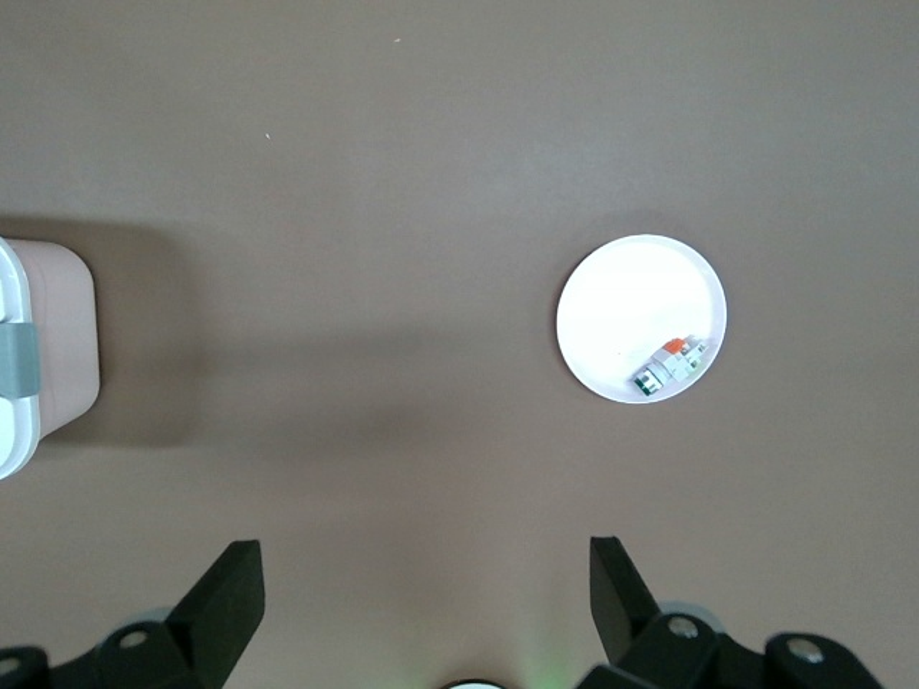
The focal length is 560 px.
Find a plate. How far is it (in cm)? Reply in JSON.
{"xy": [609, 303], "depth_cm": 61.1}
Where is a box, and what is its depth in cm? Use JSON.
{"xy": [13, 359], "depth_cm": 46.1}
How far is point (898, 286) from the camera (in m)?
0.61
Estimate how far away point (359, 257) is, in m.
0.61
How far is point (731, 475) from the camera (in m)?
0.65
